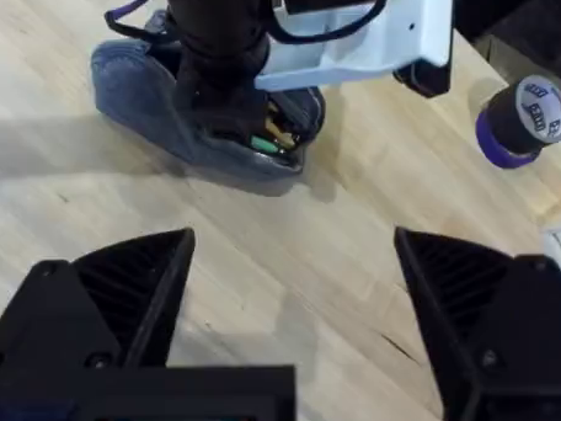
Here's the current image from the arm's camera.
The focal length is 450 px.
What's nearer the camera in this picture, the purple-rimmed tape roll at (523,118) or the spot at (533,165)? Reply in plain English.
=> I'd say the purple-rimmed tape roll at (523,118).
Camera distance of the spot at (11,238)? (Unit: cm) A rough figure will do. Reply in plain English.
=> That's 41 centimeters.
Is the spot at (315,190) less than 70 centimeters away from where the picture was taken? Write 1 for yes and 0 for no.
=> 1
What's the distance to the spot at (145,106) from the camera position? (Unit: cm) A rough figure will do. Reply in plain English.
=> Depth: 43 centimeters.
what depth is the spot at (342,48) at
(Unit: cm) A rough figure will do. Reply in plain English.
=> The camera is 28 centimeters from the spot at (342,48).
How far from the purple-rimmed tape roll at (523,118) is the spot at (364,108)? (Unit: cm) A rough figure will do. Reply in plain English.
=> roughly 20 centimeters
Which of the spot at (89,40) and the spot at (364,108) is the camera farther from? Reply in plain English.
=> That's the spot at (364,108).
